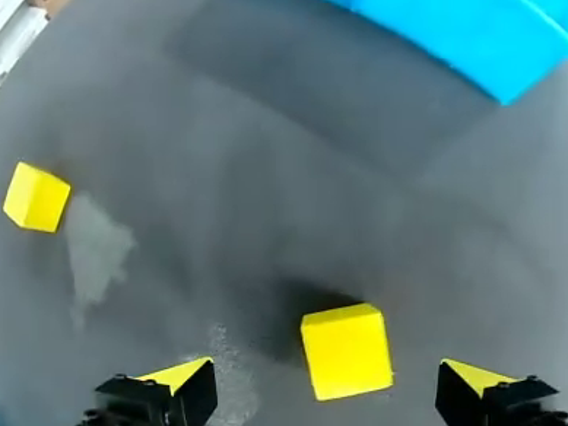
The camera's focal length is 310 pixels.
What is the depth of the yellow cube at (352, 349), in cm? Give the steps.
Real size ≈ 3.0 cm
Opposite edges: (307, 359), (388, 343)
Apparent size = √((388 - 307)² + (359 - 343)²) = 83 px
Distance = focal length × real size / apparent size = 310 × 3.0 / 83 = 11.2 cm
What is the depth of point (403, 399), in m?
0.139
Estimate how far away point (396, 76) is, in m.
0.148
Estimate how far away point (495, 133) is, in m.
0.149
